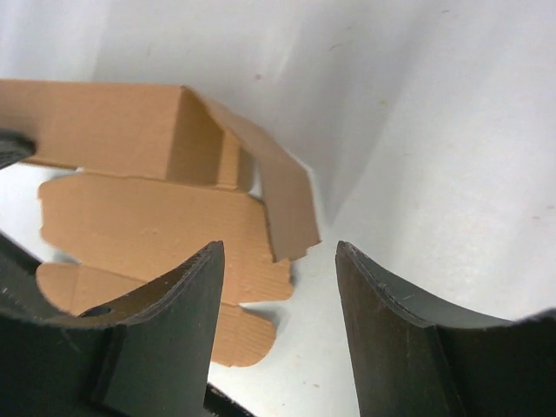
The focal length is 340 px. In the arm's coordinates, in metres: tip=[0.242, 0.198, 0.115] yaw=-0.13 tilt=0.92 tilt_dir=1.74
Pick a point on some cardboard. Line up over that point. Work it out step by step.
Cardboard: pixel (165, 155)
Going straight down, the gripper lands at: (287, 246)
Error right in the image ≈ -0.064 m
Error up in the image ≈ 0.045 m
Image right, in the arm's axes = (cos(yaw), sin(yaw)) = (cos(-0.13), sin(-0.13)) = (0.992, -0.130)
Image up, in the arm's axes = (-sin(yaw), cos(yaw)) = (0.130, 0.992)
Move = error right · image right + error up · image up = -0.064 · (0.992, -0.130) + 0.045 · (0.130, 0.992) = (-0.058, 0.053) m
New position = tip + move = (0.242, 0.198) + (-0.058, 0.053) = (0.184, 0.251) m
Distance to move = √((-0.058)² + 0.053²) = 0.079 m
Lined up before moving (within 0.02 m)? 0.079 ≥ 0.02, so no
